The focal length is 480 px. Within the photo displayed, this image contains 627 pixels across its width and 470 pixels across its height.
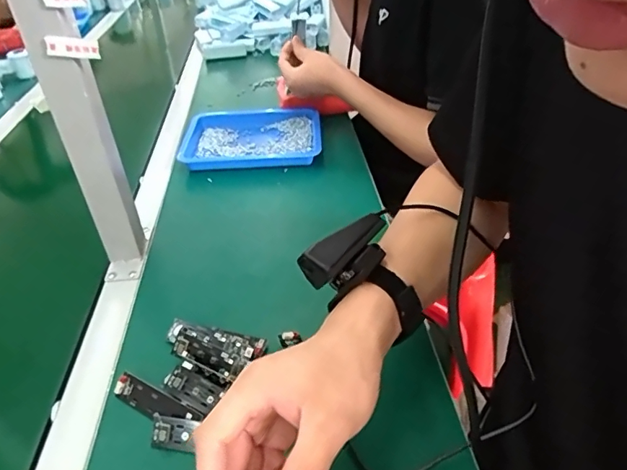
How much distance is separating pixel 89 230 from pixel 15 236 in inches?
12.68

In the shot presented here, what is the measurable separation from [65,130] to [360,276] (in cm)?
32.7

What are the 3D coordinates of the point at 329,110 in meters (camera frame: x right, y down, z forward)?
(0.027, -0.220, 0.854)

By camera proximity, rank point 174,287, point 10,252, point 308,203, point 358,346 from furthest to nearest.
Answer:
point 10,252 > point 308,203 > point 174,287 > point 358,346

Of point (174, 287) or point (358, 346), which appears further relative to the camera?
point (174, 287)

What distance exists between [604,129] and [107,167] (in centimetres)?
42.7

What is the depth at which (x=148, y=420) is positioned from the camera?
39.4cm

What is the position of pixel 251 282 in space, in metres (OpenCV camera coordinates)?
(-0.072, 0.055, 0.554)

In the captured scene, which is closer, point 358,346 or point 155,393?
point 358,346

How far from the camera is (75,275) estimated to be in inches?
67.43

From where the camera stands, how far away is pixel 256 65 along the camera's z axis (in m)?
1.149

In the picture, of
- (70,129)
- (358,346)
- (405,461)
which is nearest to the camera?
(358,346)

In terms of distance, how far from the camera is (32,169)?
1.488 m

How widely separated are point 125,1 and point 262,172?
58.77 inches

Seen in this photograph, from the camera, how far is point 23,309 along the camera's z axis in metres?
1.503

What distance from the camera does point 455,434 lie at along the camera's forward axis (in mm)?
368

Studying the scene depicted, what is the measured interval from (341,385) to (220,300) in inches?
10.77

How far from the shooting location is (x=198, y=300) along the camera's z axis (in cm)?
52.0

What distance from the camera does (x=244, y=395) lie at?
0.867ft

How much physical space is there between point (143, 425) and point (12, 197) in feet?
4.393

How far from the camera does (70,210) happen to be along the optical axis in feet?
5.510

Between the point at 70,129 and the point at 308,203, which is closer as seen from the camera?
the point at 70,129

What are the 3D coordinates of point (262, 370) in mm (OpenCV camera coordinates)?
(-30, 78, 275)
